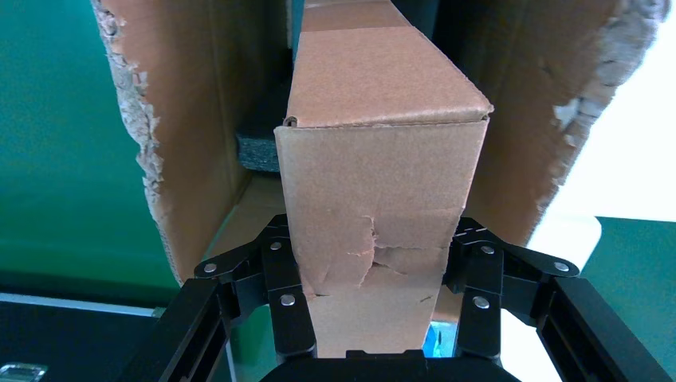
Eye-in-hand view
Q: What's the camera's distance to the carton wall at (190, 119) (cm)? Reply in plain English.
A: Around 29.5 cm.
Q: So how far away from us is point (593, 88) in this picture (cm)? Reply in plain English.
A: It's 20.3 cm away.
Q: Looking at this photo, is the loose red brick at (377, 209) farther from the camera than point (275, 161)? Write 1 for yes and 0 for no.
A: I can't tell, because I don't see any loose red brick.
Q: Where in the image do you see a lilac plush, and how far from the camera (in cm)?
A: The camera can't see the lilac plush from here.
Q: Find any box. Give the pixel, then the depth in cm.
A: (382, 183), 10.5 cm
